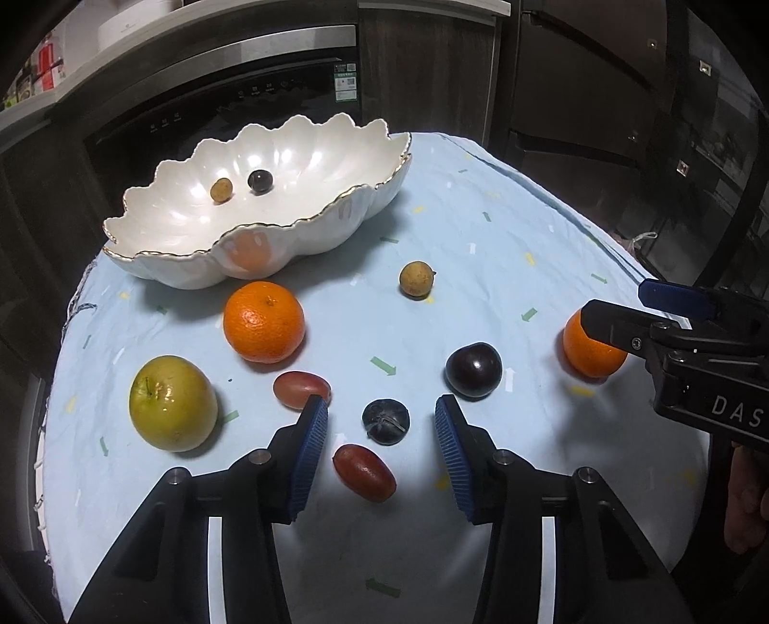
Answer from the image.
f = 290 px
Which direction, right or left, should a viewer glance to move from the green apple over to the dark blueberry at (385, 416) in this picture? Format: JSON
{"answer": "right"}
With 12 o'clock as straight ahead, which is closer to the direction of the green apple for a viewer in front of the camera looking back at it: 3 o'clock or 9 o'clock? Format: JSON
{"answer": "3 o'clock"}
